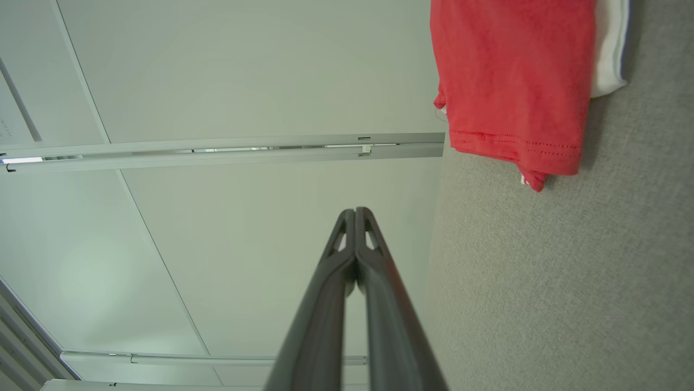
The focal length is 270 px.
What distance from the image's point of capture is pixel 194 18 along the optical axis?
0.436 m

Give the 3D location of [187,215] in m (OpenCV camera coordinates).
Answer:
(-0.322, 0.045, 0.539)

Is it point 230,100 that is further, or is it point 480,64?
point 230,100

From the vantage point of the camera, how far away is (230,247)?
22.17 inches

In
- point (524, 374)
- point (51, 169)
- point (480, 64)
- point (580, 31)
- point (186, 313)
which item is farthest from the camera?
point (186, 313)

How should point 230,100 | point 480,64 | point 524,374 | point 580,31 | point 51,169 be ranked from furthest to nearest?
1. point 51,169
2. point 230,100
3. point 524,374
4. point 480,64
5. point 580,31

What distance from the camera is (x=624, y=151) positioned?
0.398 feet

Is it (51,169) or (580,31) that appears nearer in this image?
(580,31)

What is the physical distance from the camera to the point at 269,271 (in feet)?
1.923

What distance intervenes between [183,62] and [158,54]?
5.1 cm

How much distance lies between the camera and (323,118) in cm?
44.7

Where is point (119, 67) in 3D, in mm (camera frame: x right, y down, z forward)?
(-414, -230, 471)

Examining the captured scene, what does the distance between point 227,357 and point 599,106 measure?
997 mm

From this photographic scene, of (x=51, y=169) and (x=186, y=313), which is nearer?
(x=51, y=169)

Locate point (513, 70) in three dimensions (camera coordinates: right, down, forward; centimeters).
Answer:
(9.6, -7.0, 15.1)

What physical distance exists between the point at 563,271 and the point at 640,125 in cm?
9.3

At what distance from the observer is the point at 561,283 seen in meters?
0.164

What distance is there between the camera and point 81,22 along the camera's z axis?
0.448 metres

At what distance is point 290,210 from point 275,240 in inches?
3.14

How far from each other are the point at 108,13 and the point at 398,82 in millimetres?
515

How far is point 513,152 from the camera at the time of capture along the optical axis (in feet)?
0.554

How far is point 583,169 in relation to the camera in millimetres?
145

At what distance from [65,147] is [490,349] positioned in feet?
2.695
